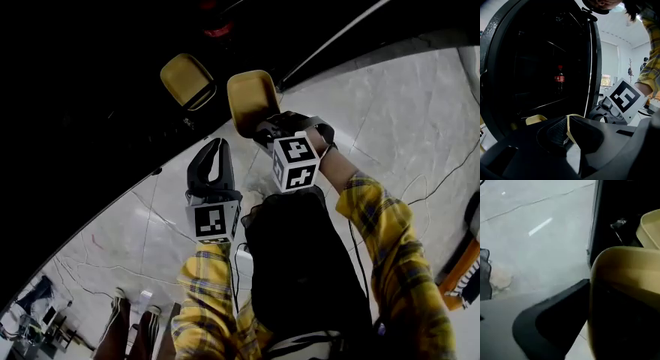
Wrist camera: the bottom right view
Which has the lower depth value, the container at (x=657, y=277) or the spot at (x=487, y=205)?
the container at (x=657, y=277)

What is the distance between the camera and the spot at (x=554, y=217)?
54.5 centimetres

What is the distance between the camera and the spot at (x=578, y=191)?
59.3 centimetres

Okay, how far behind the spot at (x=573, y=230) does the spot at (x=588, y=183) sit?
9.9 centimetres

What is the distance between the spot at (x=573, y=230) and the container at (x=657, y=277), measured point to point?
42.8 centimetres

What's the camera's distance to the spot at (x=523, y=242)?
51.9 centimetres

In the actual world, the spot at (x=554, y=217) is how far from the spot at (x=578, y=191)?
23.0 centimetres

